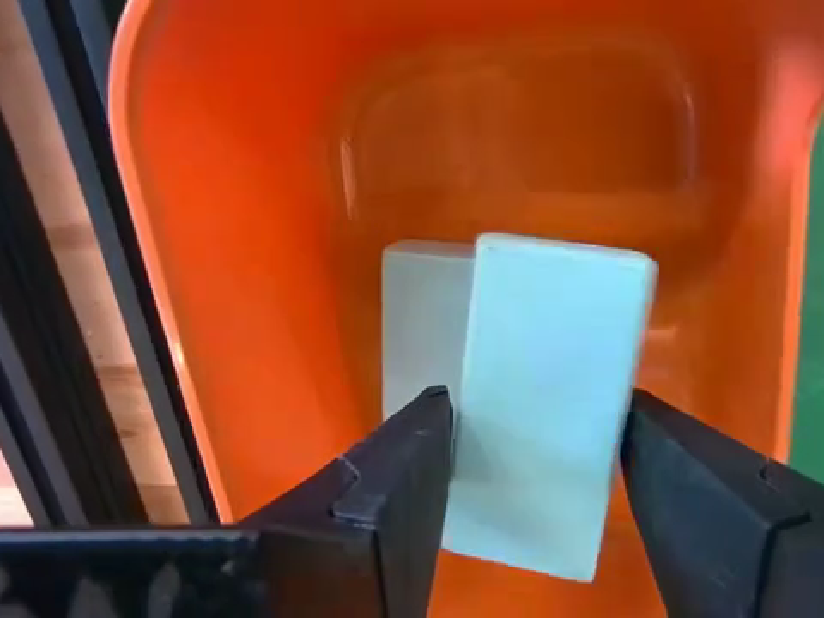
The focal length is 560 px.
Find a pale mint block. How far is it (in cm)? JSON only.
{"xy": [551, 378], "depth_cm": 9.2}
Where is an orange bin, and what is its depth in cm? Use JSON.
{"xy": [189, 205], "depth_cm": 8.8}
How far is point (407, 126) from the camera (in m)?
0.128
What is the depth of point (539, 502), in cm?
10.0
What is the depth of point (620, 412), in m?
0.092
